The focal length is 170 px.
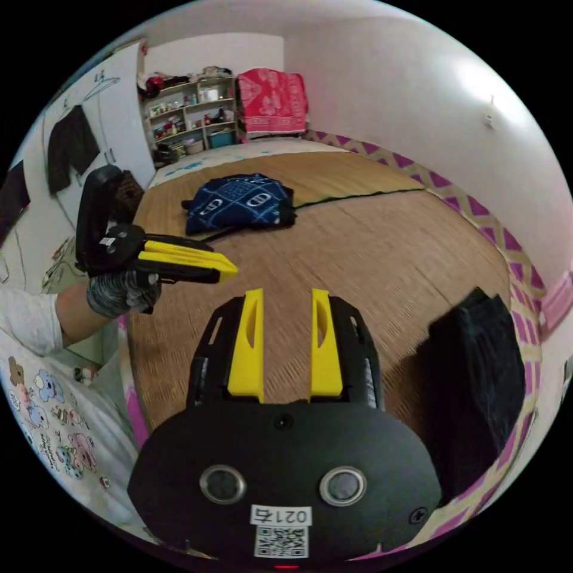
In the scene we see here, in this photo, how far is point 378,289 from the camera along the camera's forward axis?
39.8cm

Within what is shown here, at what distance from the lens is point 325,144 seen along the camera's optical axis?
70.77 inches

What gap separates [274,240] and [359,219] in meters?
0.354

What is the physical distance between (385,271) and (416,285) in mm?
104

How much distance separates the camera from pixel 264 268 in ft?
1.405

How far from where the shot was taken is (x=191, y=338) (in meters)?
0.315

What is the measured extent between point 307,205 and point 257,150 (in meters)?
1.386

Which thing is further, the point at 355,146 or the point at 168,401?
the point at 355,146

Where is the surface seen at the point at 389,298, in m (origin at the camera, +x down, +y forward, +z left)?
(0.019, 0.382, -0.256)

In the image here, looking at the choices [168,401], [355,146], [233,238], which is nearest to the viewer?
[168,401]

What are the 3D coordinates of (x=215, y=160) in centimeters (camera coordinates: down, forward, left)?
(-119.0, 120.5, 66.8)

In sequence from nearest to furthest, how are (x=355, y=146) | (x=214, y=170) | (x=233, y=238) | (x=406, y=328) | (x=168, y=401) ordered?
1. (x=168, y=401)
2. (x=406, y=328)
3. (x=233, y=238)
4. (x=214, y=170)
5. (x=355, y=146)

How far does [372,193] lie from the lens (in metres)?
0.766

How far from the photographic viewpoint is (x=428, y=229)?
0.614 meters

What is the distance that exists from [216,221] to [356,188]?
74.1 cm

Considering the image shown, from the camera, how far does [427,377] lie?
26.2 cm

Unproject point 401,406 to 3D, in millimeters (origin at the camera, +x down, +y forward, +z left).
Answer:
(220, 235, -218)

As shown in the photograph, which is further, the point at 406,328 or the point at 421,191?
the point at 421,191

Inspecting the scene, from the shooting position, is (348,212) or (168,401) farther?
(348,212)

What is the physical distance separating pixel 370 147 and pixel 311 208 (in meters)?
1.736

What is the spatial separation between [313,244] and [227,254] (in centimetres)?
25.0

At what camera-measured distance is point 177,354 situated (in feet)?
0.958

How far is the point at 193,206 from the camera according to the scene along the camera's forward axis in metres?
0.545
